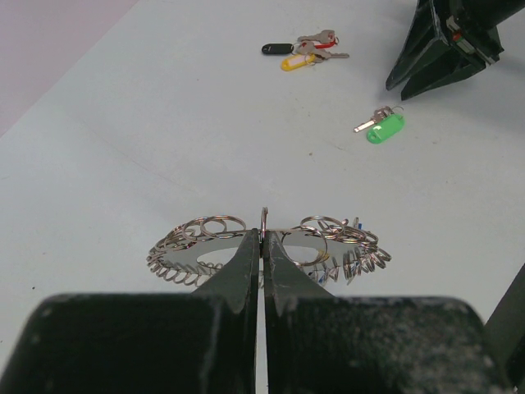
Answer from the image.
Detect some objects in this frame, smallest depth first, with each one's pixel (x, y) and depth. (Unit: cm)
- green key tag: [390, 125], 39.0 cm
- silver key: [381, 114], 40.1 cm
- yellow key tag: [295, 61], 45.4 cm
- silver key: [306, 48], 45.7 cm
- silver key: [326, 36], 45.8 cm
- black key tag: [269, 48], 47.1 cm

